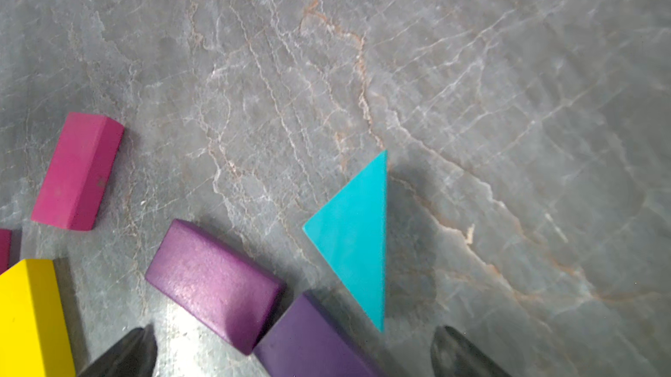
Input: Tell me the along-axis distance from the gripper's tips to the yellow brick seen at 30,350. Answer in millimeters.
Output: 24 millimeters
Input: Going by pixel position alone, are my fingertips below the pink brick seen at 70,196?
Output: Yes
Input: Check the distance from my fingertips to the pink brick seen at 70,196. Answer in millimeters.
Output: 138 millimeters
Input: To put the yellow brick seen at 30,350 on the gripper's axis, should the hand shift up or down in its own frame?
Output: Down
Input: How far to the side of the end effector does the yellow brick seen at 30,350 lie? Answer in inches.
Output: Left 4.9 inches
